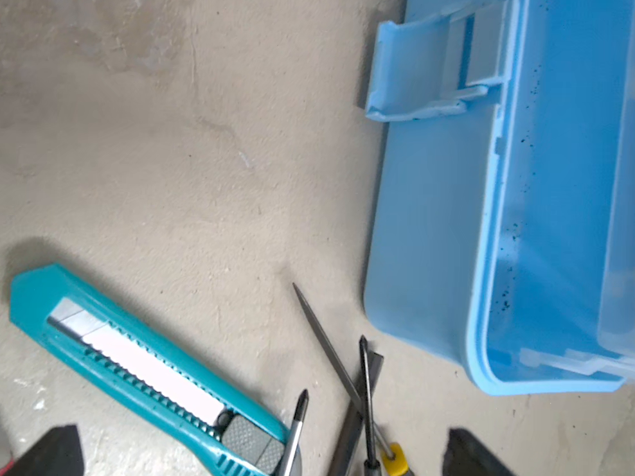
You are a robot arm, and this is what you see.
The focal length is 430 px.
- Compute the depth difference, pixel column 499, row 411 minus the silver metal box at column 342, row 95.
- Not found
